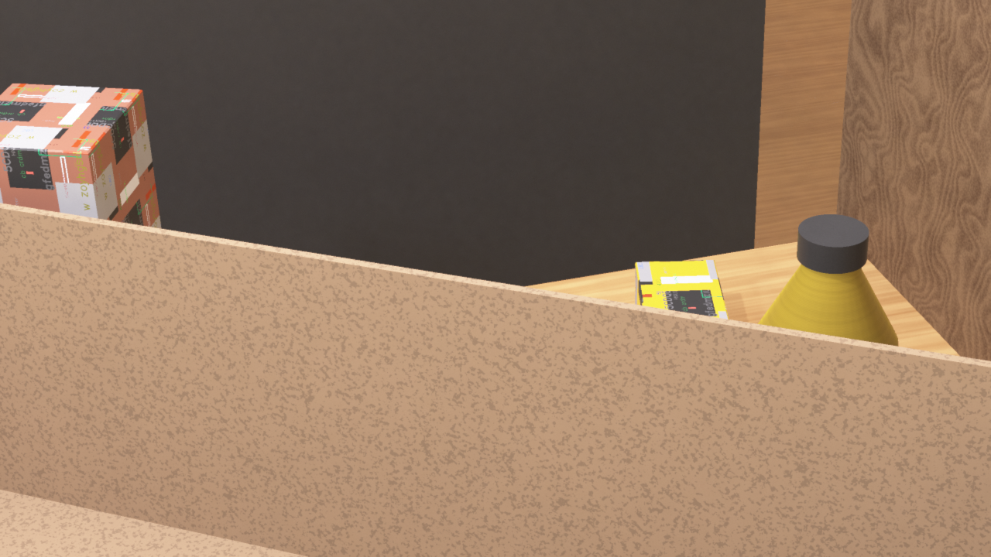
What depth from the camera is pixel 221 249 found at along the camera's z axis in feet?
2.640

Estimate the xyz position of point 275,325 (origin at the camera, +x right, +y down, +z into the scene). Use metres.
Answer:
(-0.098, 0.021, 0.815)

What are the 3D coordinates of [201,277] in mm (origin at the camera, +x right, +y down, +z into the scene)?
(-132, -1, 816)

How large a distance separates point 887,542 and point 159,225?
0.408 metres

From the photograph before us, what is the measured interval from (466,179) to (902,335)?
35.3 cm

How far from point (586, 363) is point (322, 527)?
0.177 metres

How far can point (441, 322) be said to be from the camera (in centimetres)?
78.1

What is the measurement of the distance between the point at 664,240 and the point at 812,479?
1.951 feet

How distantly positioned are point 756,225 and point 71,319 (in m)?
2.167

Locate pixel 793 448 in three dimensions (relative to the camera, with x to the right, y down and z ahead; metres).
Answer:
(0.122, 0.070, 0.748)

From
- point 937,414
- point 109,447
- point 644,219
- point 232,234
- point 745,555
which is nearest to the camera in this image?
point 937,414

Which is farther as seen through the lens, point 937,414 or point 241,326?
point 241,326

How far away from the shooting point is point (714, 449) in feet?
2.501

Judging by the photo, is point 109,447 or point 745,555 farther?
point 109,447

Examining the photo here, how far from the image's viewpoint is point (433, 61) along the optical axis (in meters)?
1.218

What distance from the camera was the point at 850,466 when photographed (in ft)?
2.435

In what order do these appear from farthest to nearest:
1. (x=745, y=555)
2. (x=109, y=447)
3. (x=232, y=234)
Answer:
(x=232, y=234), (x=109, y=447), (x=745, y=555)

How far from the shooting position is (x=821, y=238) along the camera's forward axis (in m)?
0.775

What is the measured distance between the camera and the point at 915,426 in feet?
2.370

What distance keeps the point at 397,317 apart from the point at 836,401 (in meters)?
0.191

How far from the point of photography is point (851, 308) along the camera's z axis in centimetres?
78.1

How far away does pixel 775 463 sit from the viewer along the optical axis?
0.754 meters
